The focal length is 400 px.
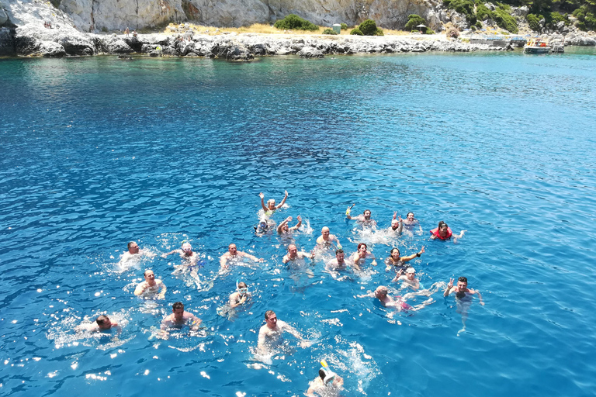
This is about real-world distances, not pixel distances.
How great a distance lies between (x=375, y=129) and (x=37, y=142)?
2250 cm

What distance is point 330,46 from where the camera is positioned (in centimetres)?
7494

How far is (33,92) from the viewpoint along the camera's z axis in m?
36.7

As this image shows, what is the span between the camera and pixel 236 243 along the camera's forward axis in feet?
49.8

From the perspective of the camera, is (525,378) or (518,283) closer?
(525,378)

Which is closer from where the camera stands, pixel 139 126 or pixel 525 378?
pixel 525 378

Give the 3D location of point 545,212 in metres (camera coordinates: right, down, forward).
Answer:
(10.90, 0.60, 17.55)

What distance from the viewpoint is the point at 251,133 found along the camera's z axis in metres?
27.8

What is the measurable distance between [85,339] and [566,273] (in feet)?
50.1

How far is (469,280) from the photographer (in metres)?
13.2

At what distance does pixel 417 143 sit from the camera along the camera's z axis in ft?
85.9

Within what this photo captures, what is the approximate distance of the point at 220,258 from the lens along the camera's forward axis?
559 inches

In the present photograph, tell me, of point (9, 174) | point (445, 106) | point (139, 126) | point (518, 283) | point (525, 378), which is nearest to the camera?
point (525, 378)

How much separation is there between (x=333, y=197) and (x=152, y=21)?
68.9 meters

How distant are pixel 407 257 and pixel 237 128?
61.2ft

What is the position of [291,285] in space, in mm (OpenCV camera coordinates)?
(-217, 2869, 13117)

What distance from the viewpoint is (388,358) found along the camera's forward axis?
10.3 metres

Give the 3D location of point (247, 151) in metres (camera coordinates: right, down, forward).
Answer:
(-3.08, -2.89, 24.56)

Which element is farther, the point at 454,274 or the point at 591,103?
the point at 591,103

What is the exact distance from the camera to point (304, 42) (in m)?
74.2

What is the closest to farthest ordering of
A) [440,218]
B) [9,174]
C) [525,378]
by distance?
[525,378]
[440,218]
[9,174]

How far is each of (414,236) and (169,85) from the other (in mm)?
34844

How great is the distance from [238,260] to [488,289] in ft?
27.4
